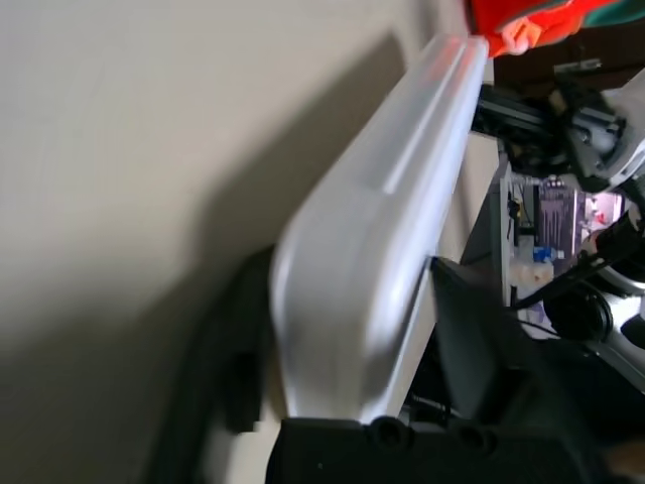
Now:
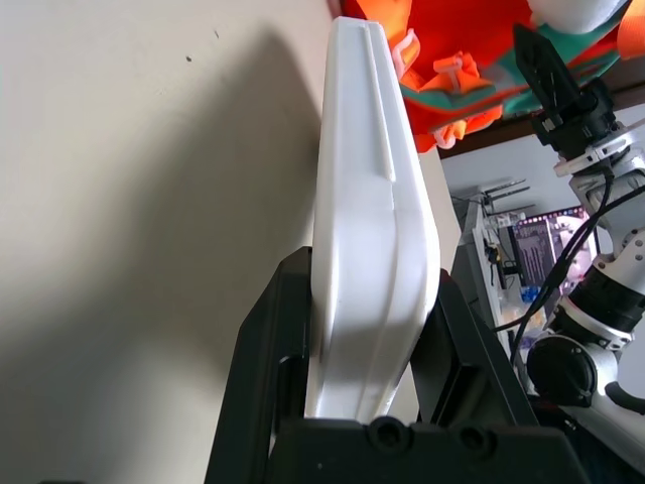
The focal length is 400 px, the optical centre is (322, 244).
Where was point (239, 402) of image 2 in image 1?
on the gripper
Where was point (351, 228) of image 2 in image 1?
moved
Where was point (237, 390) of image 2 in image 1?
on the gripper
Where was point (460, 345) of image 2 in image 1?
on the gripper
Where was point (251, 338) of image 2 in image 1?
on the gripper
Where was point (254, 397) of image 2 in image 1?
on the gripper
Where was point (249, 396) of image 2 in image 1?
on the gripper
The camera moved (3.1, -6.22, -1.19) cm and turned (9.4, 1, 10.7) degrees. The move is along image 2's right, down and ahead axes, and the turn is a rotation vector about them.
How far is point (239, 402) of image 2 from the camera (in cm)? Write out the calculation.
Same point in image 1: it moves with the camera, so can't triangulate
Estimated depth ~ 7.1 cm
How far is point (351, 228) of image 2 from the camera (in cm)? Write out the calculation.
Same point in image 1: it moved, so can't triangulate
Estimated depth ~ 9.1 cm
